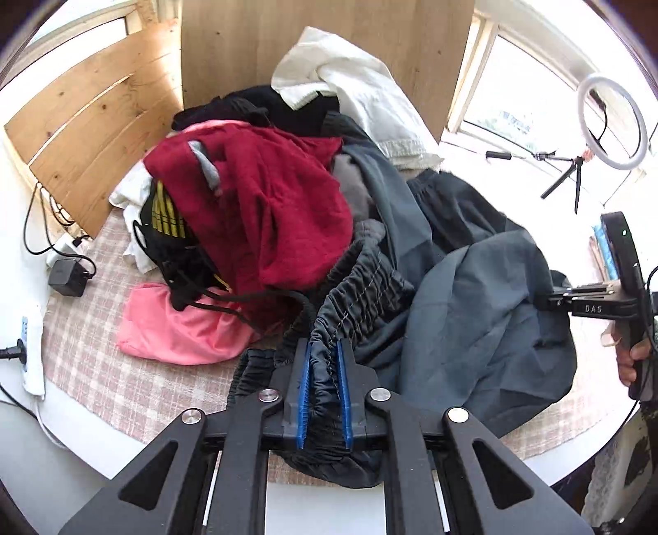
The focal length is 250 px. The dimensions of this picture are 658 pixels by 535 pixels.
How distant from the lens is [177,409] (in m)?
0.18

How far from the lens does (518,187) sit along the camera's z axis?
1.300 ft

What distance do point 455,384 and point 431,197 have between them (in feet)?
0.76

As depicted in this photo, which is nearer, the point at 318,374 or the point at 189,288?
the point at 318,374

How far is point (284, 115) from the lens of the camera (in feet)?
0.97

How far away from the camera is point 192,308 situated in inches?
7.87

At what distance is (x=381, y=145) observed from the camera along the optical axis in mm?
313

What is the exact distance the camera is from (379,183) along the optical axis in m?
0.21

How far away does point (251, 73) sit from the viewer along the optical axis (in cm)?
32.6

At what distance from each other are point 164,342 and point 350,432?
20.4 cm

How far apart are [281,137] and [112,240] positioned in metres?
0.28

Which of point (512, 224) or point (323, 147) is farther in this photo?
point (512, 224)

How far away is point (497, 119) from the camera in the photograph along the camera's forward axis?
1.425 ft

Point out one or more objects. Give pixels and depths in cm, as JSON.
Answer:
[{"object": "elastic waistband", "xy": [362, 283], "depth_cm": 14.3}]

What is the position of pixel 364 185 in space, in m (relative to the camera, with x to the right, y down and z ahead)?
(0.034, -0.083, 0.210)

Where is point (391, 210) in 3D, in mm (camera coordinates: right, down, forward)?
(58, -60, 211)

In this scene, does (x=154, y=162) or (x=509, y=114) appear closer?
(x=154, y=162)

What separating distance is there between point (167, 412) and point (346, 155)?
0.30 metres
